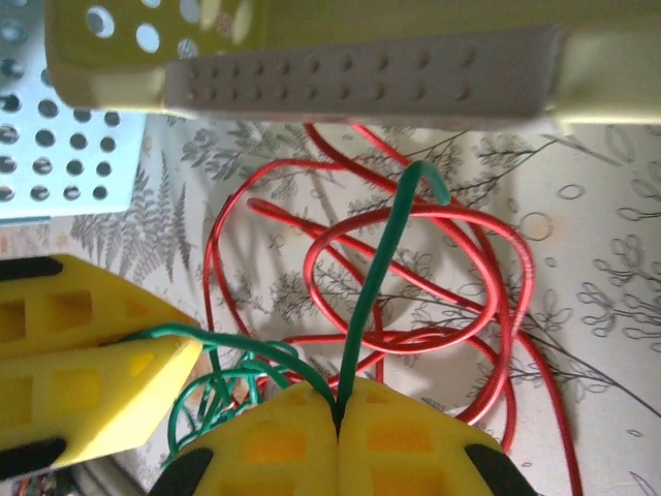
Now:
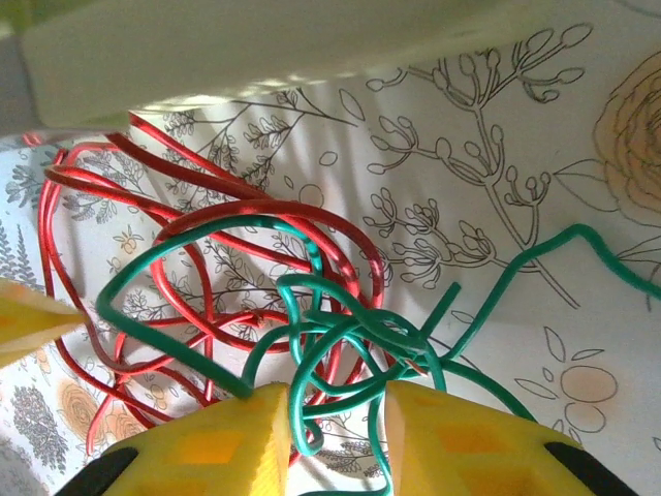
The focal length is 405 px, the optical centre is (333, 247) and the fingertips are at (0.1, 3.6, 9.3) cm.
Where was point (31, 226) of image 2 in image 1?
[199, 187]
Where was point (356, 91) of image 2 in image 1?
[630, 131]
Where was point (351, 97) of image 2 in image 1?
[621, 136]
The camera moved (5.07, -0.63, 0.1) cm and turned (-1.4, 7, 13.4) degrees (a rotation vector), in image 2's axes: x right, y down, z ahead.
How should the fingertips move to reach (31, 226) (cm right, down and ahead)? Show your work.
Match in image 1: (199, 187)
Lens distortion: small
Corrected for the turn = (199, 187) rotated by (1.4, -7, -13.4) degrees = (129, 214)
Disparity in x = 129 − 31 = 98 px
Pixels from centre = 129 − 333 = -204 px
Depth = (focal length × move right − pixels from centre × move ahead) ÷ disparity = (405 × 5.07 − (-204) × 0.1) ÷ 98 = (2053.35 − (-20.4)) ÷ 98 = 2073.75 ÷ 98 = 21.2 cm
Right of the camera ≈ -16.1 cm
Down from the camera ≈ -1.1 cm
Offset = (right, down, depth) − fingertips = (-16.1, -1.1, 21.2) − (0.1, 3.6, 9.3) = (-16.2, -4.7, 11.9) cm
Is that point where the fingertips would close? no
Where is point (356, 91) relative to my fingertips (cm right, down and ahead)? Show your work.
Match in image 1: (630, 131)
Lens distortion: small
Corrected for the turn = (630, 131) rotated by (1.4, -7, -13.4) degrees = (530, 73)
Disparity in x = 530 − 356 = 174 px
Pixels from centre = 530 − 333 = 197 px
Depth = (focal length × move right − pixels from centre × move ahead) ÷ disparity = (405 × 5.07 − 197 × 0.1) ÷ 174 = (2053.35 − 19.7) ÷ 174 = 2033.65 ÷ 174 = 11.7 cm
Right of the camera = (x − centre x) × depth ÷ focal length = (356 − 333) × 11.7 ÷ 405 = 0.7 cm
Down from the camera = (y − centre y) × depth ÷ focal length = (91 − 247) × 11.7 ÷ 405 = -4.5 cm
Offset = (right, down, depth) − fingertips = (0.7, -4.5, 11.7) − (0.1, 3.6, 9.3) = (0.6, -8.1, 2.4) cm
Is that point where the fingertips would close? no
